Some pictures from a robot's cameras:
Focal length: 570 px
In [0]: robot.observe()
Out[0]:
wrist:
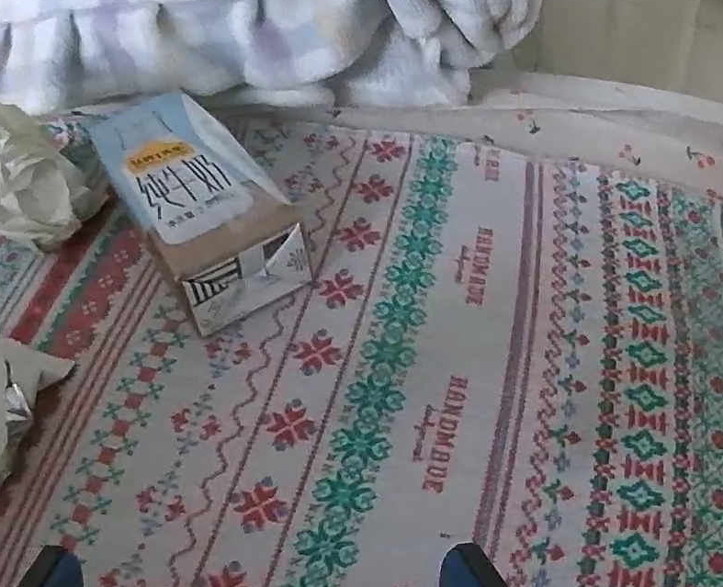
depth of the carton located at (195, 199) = 191 millimeters.
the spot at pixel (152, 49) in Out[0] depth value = 231 millimeters.
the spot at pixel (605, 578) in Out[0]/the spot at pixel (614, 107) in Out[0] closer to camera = The spot at pixel (605, 578) in Out[0].
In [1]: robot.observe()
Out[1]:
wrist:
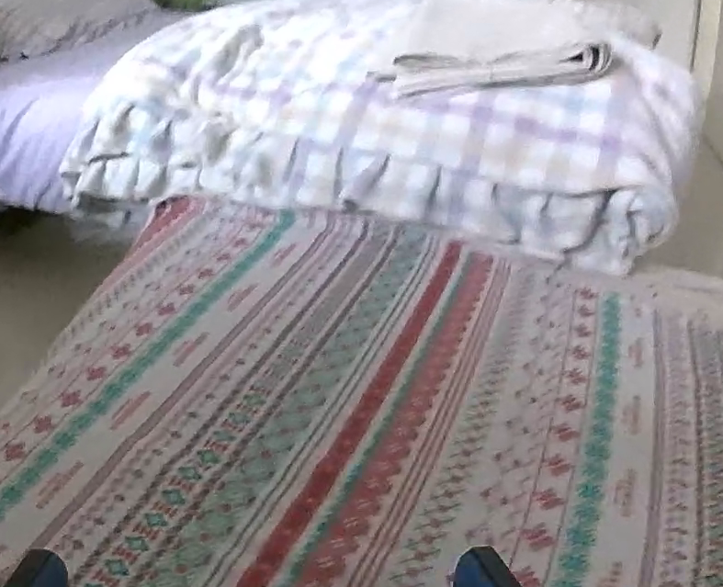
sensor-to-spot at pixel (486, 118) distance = 457 millimeters.
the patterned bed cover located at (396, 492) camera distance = 297 millimeters.
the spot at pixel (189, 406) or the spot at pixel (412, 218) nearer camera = The spot at pixel (189, 406).
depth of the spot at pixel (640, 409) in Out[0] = 172 millimeters.
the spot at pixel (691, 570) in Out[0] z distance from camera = 137 millimeters.
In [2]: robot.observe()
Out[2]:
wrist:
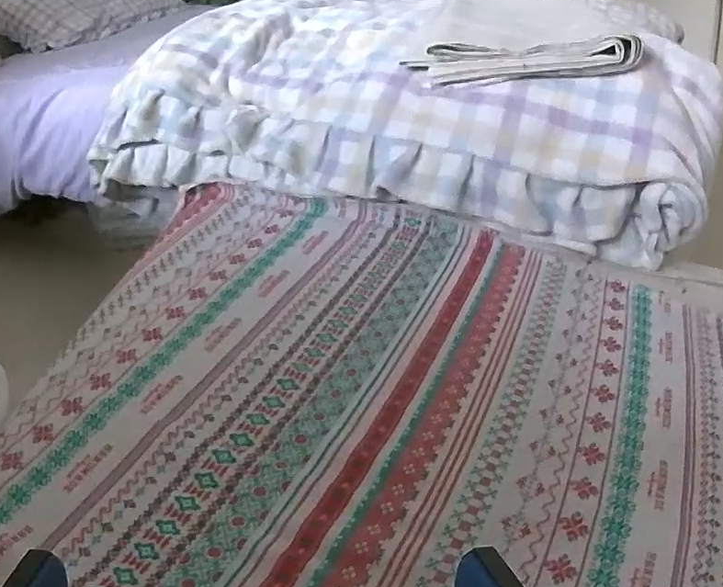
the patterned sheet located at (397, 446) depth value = 314 millimeters.
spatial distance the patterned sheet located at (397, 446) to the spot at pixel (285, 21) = 538 millimeters.
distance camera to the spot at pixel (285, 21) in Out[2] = 633 millimeters.
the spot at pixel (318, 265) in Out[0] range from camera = 217 millimeters.
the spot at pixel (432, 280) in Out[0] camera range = 209 millimeters.
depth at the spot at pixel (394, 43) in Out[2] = 529 millimeters.
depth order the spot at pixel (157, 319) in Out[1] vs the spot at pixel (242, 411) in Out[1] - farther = The spot at pixel (157, 319) in Out[1].
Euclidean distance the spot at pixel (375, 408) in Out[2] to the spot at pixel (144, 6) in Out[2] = 1892 millimeters.
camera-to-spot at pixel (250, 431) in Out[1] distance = 330 millimeters.
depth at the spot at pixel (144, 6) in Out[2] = 1704 millimeters.
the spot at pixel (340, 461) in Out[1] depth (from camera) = 314 millimeters.
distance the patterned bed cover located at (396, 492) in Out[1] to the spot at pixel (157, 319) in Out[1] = 235 millimeters.
